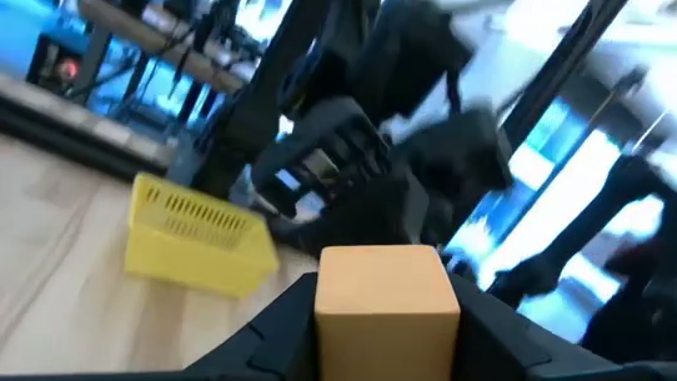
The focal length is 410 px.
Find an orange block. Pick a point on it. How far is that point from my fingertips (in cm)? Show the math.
Where the fingertips would meet: pixel (373, 293), depth ≈ 11.0 cm
Orange block: pixel (386, 301), depth ≈ 8.4 cm
Forward = object depth - fingertip depth = 8.4 - 11.0 = -2.6 cm
Right of the fingertips ≈ 0.0 cm
Down from the fingertips ≈ -0.3 cm
Distance = √(forward² + right² + down²) = √((-2.6)² + 0.0² + (-0.3)²) = 2.6 cm
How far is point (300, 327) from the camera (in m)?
0.075
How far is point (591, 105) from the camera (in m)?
3.349
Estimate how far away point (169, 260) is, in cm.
39.1
